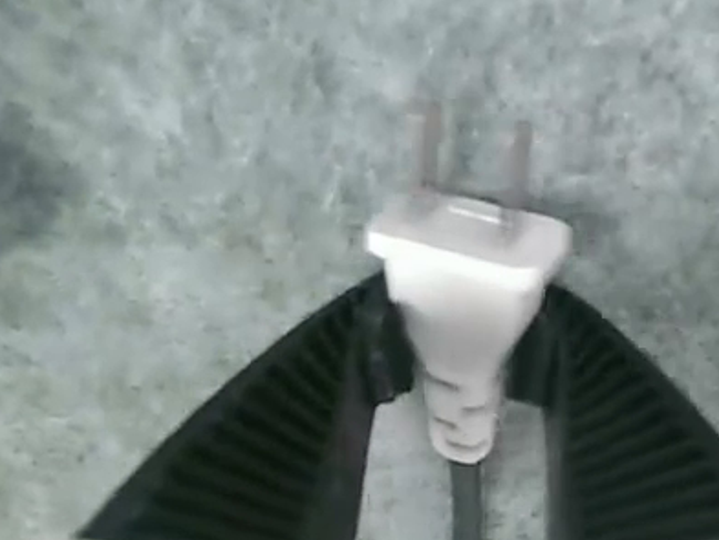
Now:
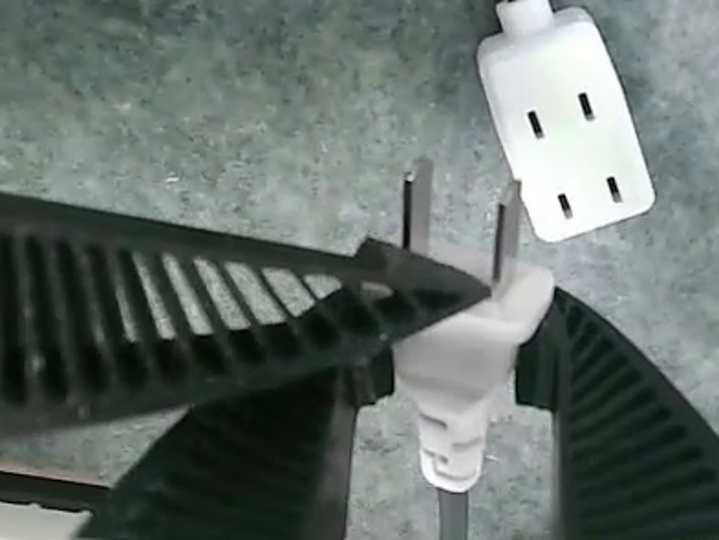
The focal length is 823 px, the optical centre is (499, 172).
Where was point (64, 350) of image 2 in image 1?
on the gripper
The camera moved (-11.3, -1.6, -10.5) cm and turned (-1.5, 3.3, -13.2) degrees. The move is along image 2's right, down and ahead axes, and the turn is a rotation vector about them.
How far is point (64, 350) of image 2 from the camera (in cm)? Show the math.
In image 1: it moves with the camera, so can't triangulate
Estimated depth ≈ 7.8 cm
